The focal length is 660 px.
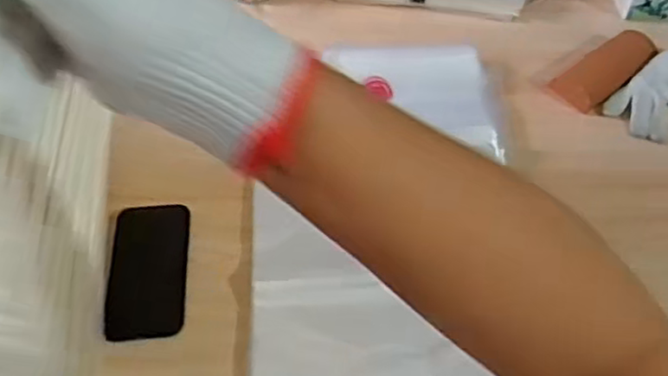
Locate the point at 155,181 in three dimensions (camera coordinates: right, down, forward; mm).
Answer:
(-200, -8, 754)

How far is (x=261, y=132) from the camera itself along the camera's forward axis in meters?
0.242

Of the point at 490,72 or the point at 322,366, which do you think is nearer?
the point at 322,366

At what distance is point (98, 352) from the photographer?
2.036 ft

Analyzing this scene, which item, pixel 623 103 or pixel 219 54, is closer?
pixel 219 54

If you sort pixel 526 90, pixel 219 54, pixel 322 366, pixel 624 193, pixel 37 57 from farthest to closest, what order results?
pixel 526 90
pixel 624 193
pixel 322 366
pixel 37 57
pixel 219 54

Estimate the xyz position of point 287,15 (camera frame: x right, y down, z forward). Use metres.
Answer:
(-0.067, -0.252, 0.956)

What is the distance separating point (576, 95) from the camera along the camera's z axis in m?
0.828

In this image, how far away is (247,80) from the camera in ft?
0.751

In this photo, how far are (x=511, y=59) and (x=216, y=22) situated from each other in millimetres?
747

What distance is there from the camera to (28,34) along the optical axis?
23.9 cm

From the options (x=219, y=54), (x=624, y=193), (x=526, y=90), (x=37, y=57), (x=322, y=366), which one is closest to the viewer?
(x=219, y=54)

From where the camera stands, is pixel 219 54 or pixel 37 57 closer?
pixel 219 54

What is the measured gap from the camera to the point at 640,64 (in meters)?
0.836

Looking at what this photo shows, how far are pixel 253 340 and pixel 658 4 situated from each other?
713 mm

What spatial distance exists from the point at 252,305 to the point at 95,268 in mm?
154

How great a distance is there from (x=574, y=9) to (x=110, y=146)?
2.206ft

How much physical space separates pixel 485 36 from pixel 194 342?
1.870ft

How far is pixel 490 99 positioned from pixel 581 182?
151 mm

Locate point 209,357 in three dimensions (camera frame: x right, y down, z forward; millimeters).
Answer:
(-119, 163, 656)

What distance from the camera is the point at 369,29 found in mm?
945

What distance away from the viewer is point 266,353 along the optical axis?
656 mm

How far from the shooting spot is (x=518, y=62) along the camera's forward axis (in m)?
0.892
